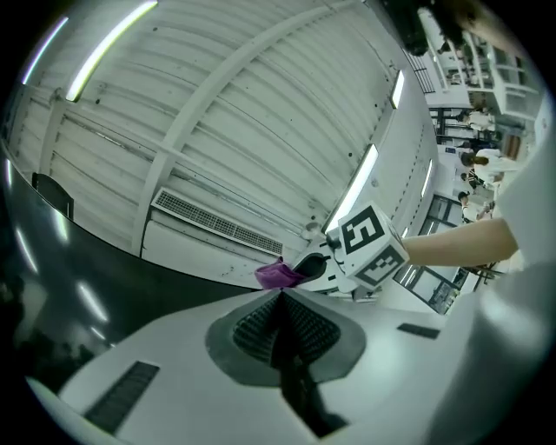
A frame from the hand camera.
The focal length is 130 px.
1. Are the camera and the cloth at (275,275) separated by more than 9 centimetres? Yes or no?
yes
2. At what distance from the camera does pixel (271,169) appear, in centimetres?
approx. 126 centimetres
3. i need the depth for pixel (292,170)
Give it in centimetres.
approx. 134 centimetres
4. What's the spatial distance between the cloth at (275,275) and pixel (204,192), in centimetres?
approx. 119 centimetres
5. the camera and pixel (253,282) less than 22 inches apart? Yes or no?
no
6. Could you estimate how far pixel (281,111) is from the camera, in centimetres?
approx. 108 centimetres
